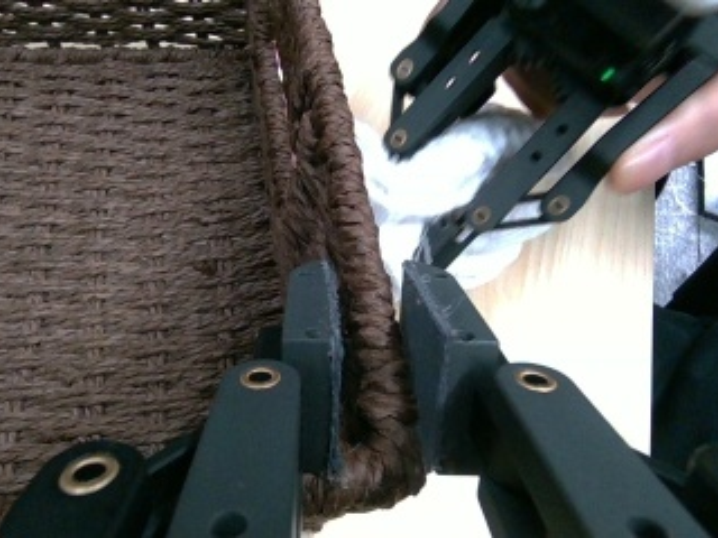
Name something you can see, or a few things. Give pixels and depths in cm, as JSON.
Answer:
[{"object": "cloth", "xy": [434, 182], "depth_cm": 15.8}]

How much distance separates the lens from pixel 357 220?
11.5 cm

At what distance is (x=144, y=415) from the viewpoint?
180 millimetres

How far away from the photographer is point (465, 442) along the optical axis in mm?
80

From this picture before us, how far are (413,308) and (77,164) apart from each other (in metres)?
0.20

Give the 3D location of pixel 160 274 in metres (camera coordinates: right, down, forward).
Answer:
(-0.087, 0.002, 0.207)

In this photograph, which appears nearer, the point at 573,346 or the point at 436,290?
the point at 436,290

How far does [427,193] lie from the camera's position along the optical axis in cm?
15.6

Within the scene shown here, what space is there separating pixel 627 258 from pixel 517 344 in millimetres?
88

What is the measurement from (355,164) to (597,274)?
0.18m

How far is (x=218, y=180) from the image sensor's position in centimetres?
23.2

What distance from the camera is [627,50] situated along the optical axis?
131 mm

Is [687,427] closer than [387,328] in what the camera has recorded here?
No

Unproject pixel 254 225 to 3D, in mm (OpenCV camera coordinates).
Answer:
(-49, -20, 224)

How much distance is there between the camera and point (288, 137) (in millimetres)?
197

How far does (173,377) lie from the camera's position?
0.618ft

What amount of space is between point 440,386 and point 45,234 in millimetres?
202

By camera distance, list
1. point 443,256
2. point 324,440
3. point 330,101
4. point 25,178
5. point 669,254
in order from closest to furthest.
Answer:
point 324,440
point 330,101
point 443,256
point 25,178
point 669,254
